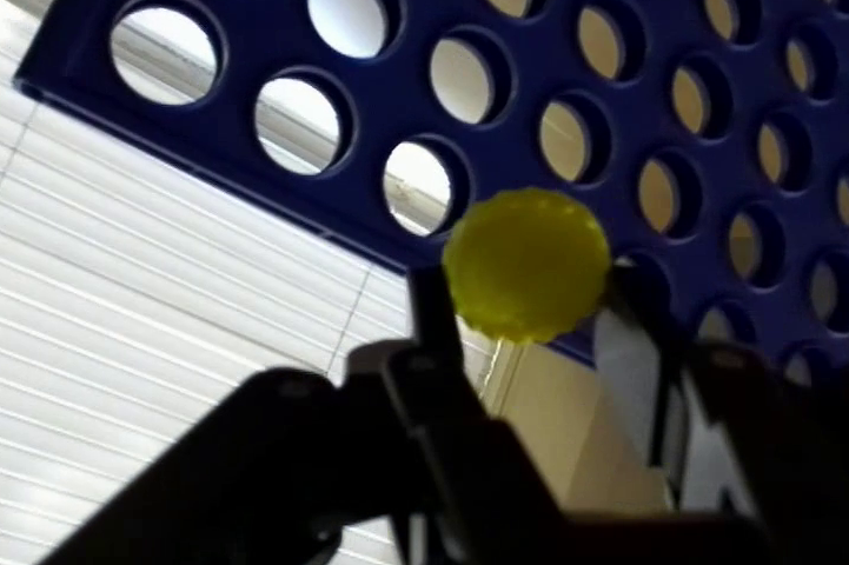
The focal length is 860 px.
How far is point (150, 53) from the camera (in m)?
0.73
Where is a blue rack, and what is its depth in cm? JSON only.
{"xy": [542, 61], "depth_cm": 23.7}
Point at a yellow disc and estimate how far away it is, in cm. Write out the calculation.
Location: (526, 265)
Edges: (448, 288), (606, 244)
Size in the image = sqrt((606 - 448)^2 + (288 - 244)^2) = 164 px
Actual size ≈ 3.0 cm
Distance = focal length * actual size / size in the image = 860 * 3.0 / 164 = 15.7 cm
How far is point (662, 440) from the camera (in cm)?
13.6
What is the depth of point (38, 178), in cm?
69.3
